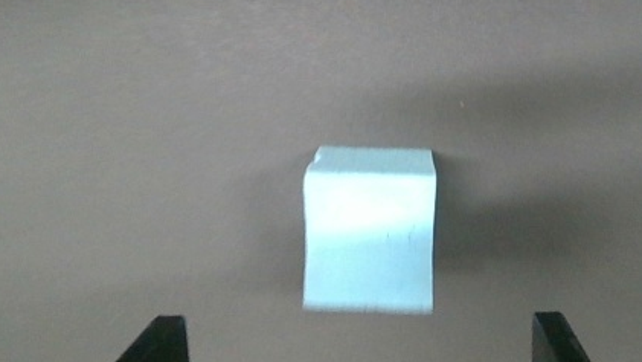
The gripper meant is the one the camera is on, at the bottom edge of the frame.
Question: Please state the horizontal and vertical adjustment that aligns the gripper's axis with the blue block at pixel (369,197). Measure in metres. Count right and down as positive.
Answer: [-0.003, -0.025]

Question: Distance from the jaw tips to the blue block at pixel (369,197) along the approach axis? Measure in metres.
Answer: 0.092

